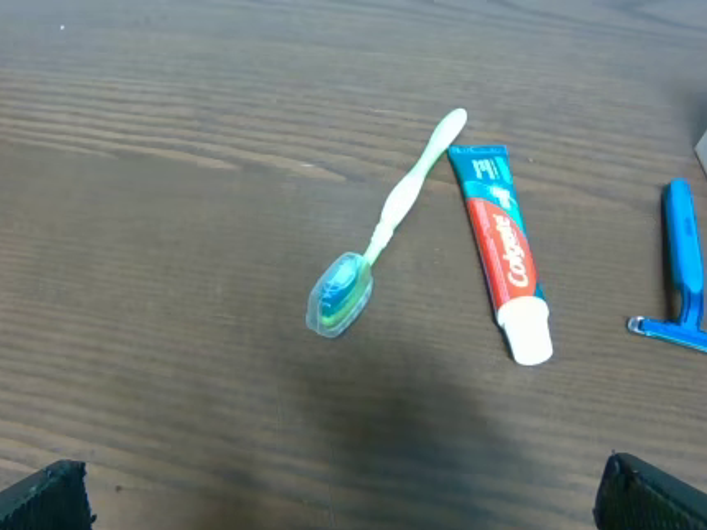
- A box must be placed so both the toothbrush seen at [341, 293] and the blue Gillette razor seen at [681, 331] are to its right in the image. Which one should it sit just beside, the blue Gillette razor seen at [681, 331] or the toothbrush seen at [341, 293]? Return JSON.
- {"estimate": "the toothbrush"}
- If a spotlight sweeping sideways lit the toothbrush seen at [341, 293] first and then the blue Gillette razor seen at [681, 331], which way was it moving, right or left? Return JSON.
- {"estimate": "right"}
